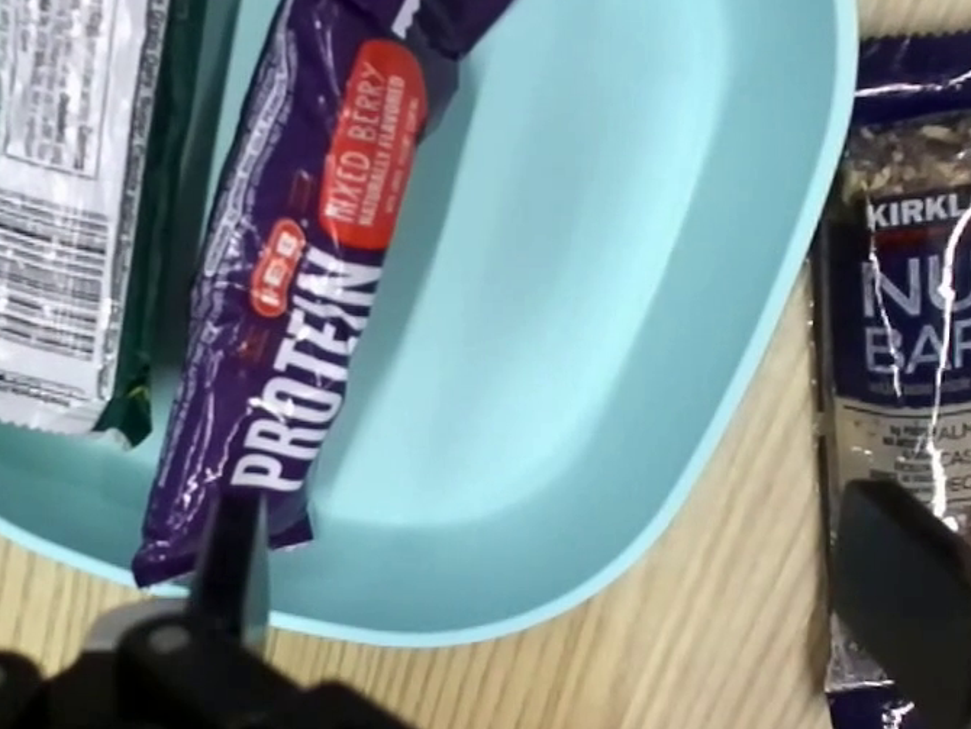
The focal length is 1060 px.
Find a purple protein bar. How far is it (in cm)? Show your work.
Location: (306, 290)
Opposite edges: (212, 211), (381, 277)
Span in pixels = √((381 − 212)² + (277 − 211)²) = 181 px
Physical span ≈ 3.4 cm
Distance from the camera = focal length × physical span ÷ span in pixels = 1060 × 3.4 ÷ 181 = 19.9 cm
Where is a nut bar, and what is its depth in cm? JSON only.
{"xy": [932, 290], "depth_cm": 21.3}
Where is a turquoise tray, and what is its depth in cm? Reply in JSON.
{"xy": [574, 334], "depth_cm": 23.9}
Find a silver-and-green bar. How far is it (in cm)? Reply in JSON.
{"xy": [54, 189], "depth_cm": 20.1}
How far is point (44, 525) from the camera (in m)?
0.236
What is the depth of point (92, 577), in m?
0.273
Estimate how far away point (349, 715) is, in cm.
9.3
